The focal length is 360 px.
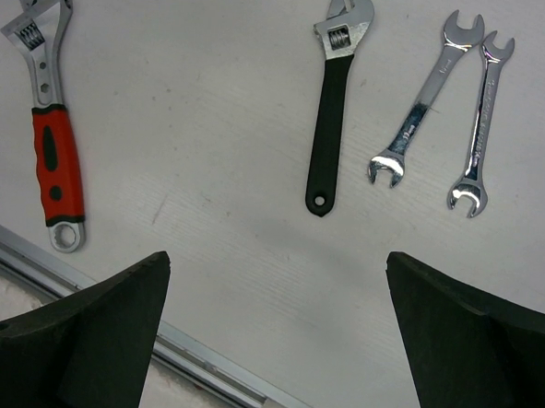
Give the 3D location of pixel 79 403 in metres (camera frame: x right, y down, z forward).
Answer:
(-0.045, 0.047, 0.085)

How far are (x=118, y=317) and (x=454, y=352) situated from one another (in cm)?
9.2

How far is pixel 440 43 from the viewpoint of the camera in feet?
0.958

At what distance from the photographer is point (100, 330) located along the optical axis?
9.4 centimetres

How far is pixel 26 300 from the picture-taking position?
0.337 meters

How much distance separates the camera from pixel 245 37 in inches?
12.34

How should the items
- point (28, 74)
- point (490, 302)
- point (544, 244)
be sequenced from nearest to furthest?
point (490, 302) < point (544, 244) < point (28, 74)

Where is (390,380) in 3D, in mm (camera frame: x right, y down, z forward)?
(99, 149, 300)

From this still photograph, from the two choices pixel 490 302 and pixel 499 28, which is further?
pixel 499 28

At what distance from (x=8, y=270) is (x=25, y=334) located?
341mm

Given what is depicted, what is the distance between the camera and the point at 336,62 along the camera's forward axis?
298 mm

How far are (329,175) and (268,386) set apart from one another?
190 mm

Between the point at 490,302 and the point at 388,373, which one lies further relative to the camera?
the point at 388,373

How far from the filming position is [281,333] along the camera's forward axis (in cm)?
31.2

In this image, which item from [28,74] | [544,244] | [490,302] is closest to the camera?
[490,302]

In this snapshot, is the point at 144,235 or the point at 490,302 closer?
the point at 490,302

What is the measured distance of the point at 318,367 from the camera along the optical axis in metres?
0.308

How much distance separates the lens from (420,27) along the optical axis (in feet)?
0.964

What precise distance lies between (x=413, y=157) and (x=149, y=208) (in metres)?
0.232

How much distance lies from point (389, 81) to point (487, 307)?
25.1cm

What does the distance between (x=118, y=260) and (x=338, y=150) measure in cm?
21.9

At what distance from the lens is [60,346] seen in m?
0.077

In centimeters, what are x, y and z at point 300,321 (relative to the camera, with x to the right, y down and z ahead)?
(2.4, 10.1, 30.9)
